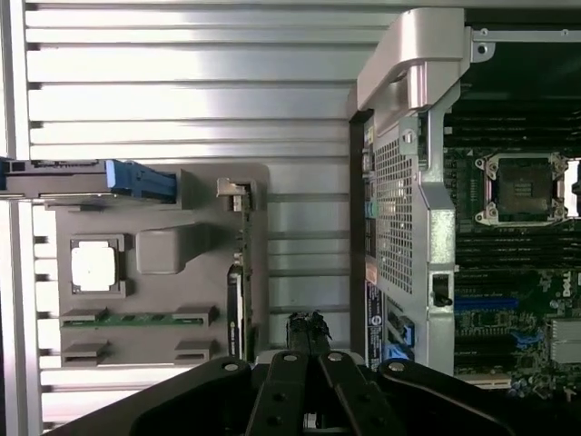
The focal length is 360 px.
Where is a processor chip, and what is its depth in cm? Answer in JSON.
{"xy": [523, 183], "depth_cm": 36.5}
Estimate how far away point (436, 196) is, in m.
0.220
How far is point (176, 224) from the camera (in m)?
0.369
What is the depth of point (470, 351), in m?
0.371
